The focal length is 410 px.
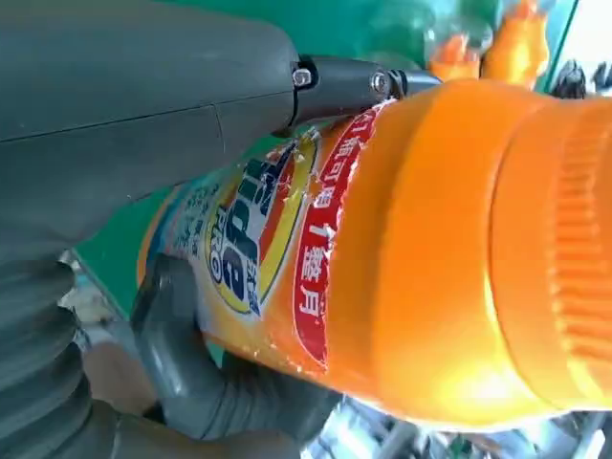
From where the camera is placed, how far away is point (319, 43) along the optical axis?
298 mm

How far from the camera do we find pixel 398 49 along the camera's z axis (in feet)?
1.188

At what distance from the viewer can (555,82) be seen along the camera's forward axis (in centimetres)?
73.8

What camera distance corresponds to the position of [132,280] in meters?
0.276

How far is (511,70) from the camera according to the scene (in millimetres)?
449

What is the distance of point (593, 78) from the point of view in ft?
3.118

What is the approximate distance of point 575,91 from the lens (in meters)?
0.765
